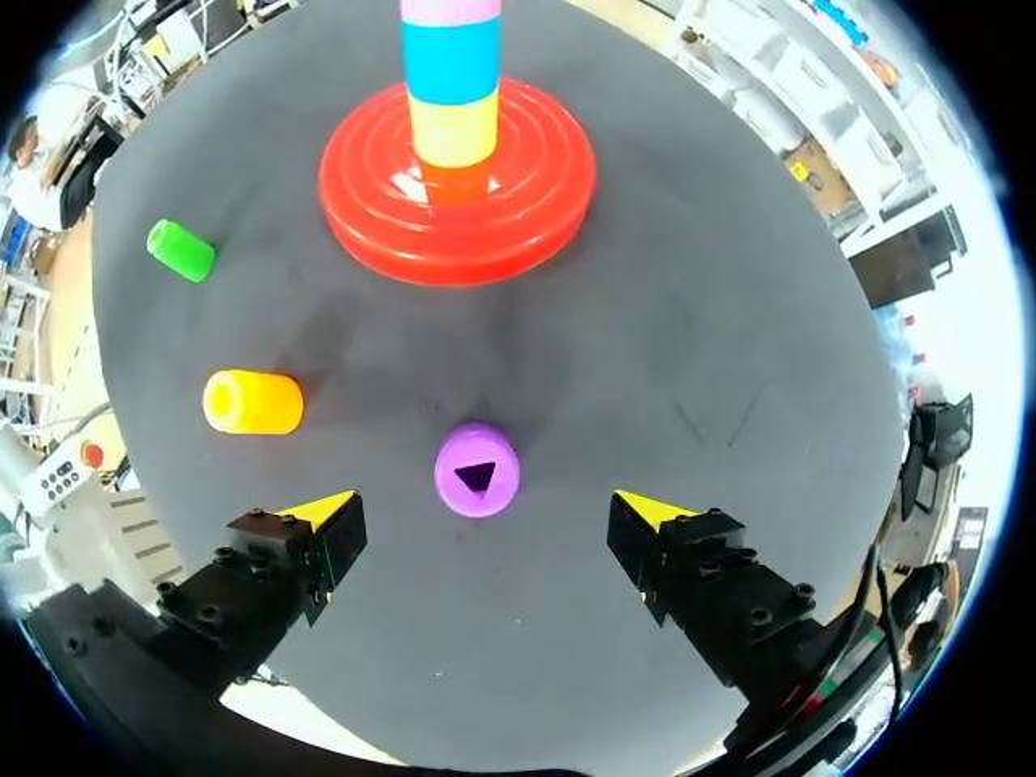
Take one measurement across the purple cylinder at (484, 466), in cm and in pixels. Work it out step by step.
Real span ≈ 3.0 cm
Edges: (438, 494), (512, 450)
Span in the image = √((512 - 438)² + (494 - 450)²) = 86 px
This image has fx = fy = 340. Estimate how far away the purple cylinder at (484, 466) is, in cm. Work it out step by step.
Distance = focal length × real span / span in the image = 340 × 3.0 / 86 = 11.9 cm
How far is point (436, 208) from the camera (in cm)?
15.5
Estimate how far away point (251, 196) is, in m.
0.176
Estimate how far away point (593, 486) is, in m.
0.167
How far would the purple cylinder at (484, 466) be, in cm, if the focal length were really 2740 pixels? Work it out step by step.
Distance = focal length × real span / span in the image = 2740 × 3.0 / 86 = 95.6 cm
